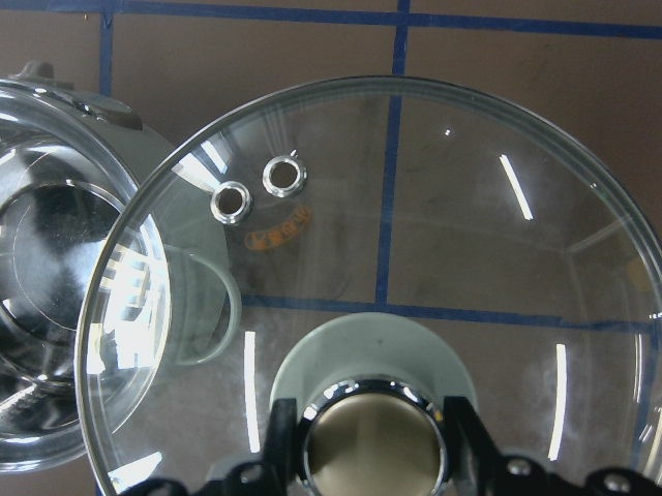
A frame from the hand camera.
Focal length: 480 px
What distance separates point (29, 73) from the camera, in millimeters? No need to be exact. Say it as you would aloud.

Two hundred ninety-eight millimetres.

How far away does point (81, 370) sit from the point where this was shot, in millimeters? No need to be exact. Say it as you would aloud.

Two hundred six millimetres.

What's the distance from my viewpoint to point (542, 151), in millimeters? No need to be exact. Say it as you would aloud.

Two hundred five millimetres.

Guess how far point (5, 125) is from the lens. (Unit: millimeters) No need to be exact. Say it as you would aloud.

Three hundred one millimetres.

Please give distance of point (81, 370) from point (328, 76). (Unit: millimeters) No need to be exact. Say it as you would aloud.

Two hundred eighty-four millimetres.

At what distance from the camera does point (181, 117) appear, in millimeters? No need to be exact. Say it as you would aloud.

Three hundred ninety-seven millimetres.

